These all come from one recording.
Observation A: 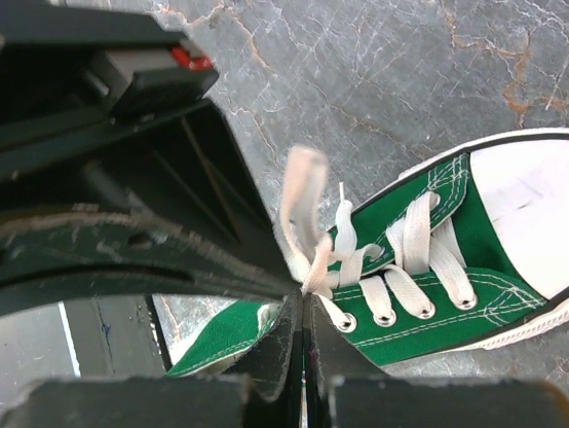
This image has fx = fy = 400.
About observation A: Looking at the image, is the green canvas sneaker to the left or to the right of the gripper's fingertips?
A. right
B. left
A
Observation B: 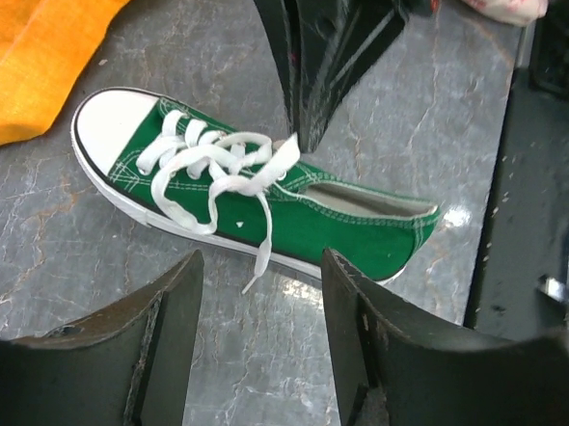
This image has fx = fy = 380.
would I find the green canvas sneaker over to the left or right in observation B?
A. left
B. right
A
